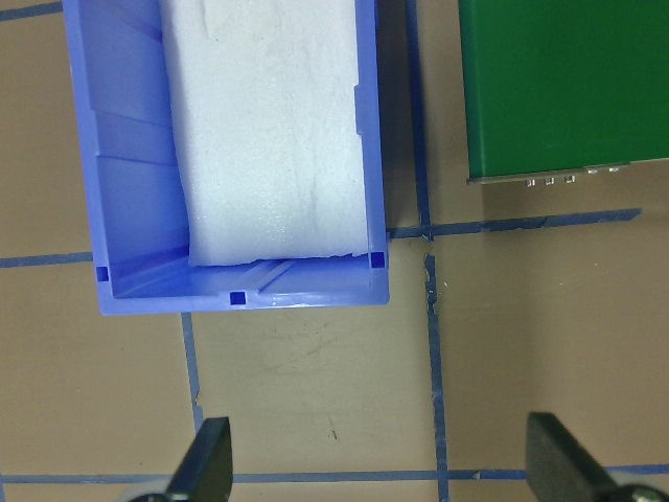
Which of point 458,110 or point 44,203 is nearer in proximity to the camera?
point 458,110

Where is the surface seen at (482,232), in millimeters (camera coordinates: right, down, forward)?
(130, -18, 435)

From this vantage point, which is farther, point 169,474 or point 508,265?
point 169,474

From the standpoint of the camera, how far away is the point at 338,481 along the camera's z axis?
0.48 meters

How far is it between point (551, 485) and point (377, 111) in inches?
9.03

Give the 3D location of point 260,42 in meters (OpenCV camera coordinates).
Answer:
(-0.064, -0.177, 0.407)

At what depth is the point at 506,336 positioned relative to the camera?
17.51 inches

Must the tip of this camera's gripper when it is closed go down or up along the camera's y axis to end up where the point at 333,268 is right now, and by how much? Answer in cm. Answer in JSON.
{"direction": "up", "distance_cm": 4.5}

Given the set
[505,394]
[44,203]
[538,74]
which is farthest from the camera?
[44,203]

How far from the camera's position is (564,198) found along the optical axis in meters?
0.42

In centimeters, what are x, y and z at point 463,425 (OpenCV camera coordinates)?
(12.0, 16.3, 46.0)

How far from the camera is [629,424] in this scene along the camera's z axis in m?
0.44

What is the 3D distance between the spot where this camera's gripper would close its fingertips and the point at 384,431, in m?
0.33

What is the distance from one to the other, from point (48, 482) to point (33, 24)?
1.545 ft

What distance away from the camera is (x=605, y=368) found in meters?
0.44

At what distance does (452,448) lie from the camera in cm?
46.4

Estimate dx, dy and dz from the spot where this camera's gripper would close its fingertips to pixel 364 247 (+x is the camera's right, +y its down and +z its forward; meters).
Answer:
(0.011, -0.062, 0.258)

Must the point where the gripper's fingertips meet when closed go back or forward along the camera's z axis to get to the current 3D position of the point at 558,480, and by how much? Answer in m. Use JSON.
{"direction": "back", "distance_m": 0.037}

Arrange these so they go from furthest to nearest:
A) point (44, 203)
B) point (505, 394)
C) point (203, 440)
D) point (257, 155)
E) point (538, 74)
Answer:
point (44, 203) > point (505, 394) > point (257, 155) > point (538, 74) > point (203, 440)

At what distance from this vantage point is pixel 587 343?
1.435 ft

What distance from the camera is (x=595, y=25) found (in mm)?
341

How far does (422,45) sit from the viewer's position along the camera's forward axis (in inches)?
16.59

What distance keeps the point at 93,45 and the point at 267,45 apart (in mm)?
137

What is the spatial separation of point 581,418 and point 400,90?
0.34m

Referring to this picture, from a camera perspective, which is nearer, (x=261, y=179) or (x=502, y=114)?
(x=502, y=114)

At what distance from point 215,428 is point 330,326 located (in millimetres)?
328
